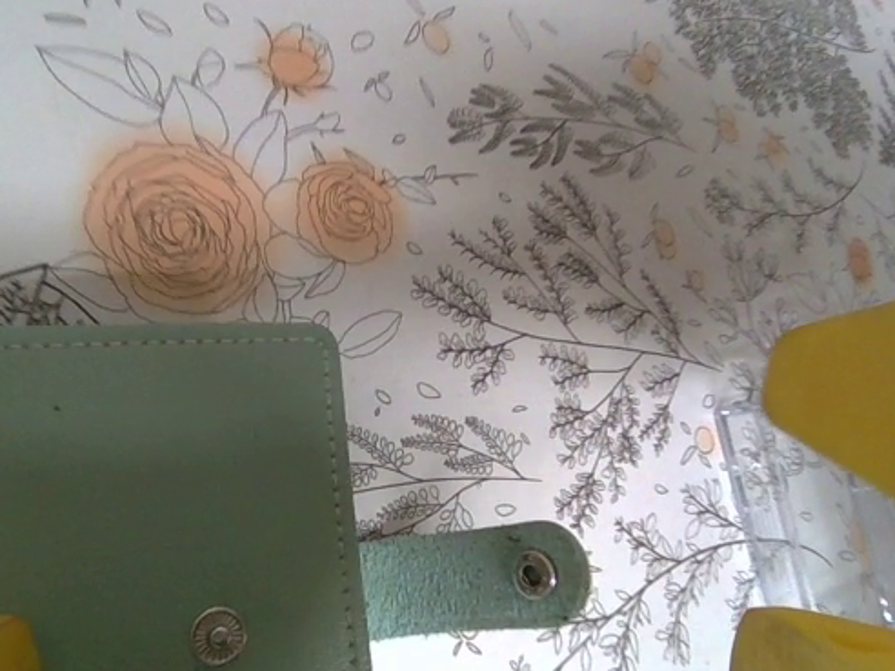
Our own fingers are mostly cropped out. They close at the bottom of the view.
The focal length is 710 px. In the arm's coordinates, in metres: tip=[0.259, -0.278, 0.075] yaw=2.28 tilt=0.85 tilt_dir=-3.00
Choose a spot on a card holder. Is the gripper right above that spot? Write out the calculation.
Card holder: at (113, 550)
Going straight down, the gripper lands at: (286, 625)
Offset right in the image ~ -0.029 m
Offset up in the image ~ 0.013 m
Image right, in the arm's axes = (cos(yaw), sin(yaw)) = (cos(2.28), sin(2.28)) = (-0.651, 0.759)
Image up, in the arm's axes = (-sin(yaw), cos(yaw)) = (-0.759, -0.651)
Move = offset right * image right + offset up * image up = -0.029 * (-0.651, 0.759) + 0.013 * (-0.759, -0.651) = (0.009, -0.030) m
Target = tip + move = (0.259, -0.278) + (0.009, -0.030) = (0.268, -0.308) m
Distance to move = sqrt(0.009**2 + (-0.030)**2) = 0.031 m
Lined up (within 0.02 m)? 0.031 >= 0.02, so no
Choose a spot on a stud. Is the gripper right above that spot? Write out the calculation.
Stud: at (219, 635)
Going straight down, the gripper lands at: (286, 625)
Offset right in the image ~ -0.012 m
Offset up in the image ~ -0.002 m
Image right, in the arm's axes = (cos(yaw), sin(yaw)) = (cos(2.28), sin(2.28)) = (-0.651, 0.759)
Image up, in the arm's axes = (-sin(yaw), cos(yaw)) = (-0.759, -0.651)
Move = offset right * image right + offset up * image up = -0.012 * (-0.651, 0.759) + (-0.002) * (-0.759, -0.651) = (0.009, -0.008) m
Target = tip + move = (0.259, -0.278) + (0.009, -0.008) = (0.268, -0.286) m
Distance to move = sqrt(0.009**2 + (-0.008)**2) = 0.012 m
Lined up (within 0.02 m)? 0.012 < 0.02, so yes
